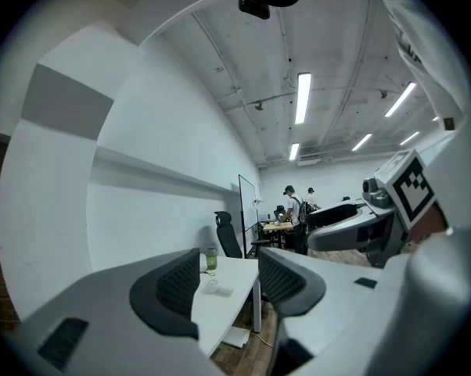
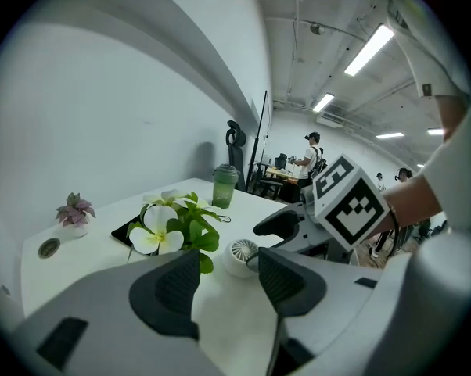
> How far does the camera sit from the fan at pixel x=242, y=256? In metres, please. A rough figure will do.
0.2 meters
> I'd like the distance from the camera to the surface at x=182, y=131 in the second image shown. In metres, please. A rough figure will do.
0.6 meters
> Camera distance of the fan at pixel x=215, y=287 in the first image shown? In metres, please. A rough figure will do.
0.4 meters
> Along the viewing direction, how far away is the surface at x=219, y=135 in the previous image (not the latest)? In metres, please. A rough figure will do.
1.7 meters
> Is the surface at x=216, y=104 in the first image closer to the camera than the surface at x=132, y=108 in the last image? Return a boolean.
False
